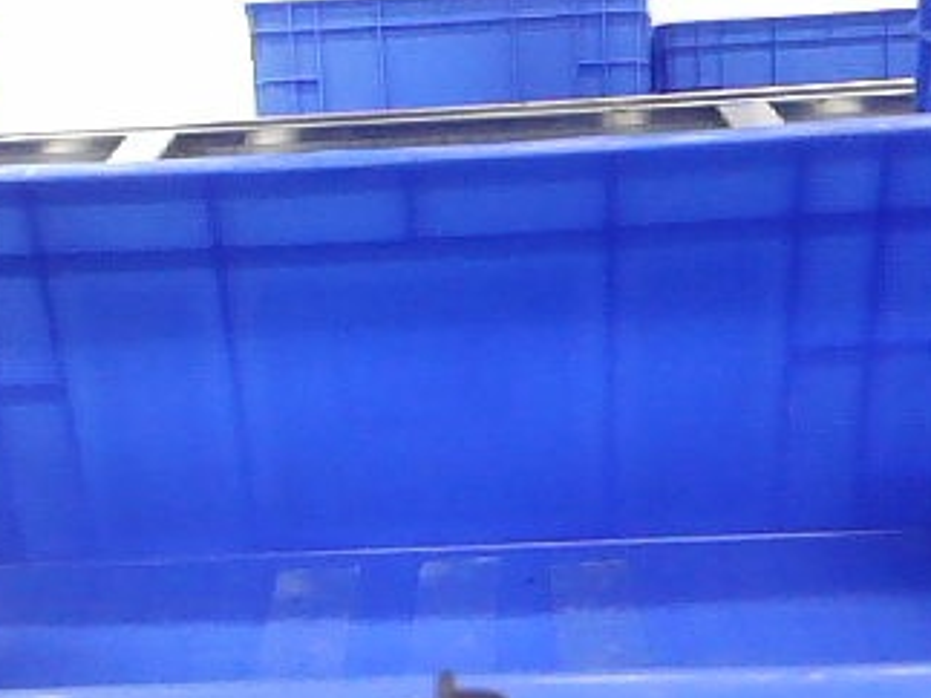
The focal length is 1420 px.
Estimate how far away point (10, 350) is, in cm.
52.2
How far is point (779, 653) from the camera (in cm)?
48.3
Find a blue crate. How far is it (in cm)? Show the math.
Position in the image: (523, 41)
Endpoints: (254, 60), (648, 37)
Size in pixels = √((648 − 254)² + (60 − 37)²) = 395 px
Real size ≈ 41.6 cm
Depth = focal length × real size ÷ size in pixels = 1420 × 41.6 ÷ 395 = 149.5 cm
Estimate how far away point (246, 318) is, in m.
0.513
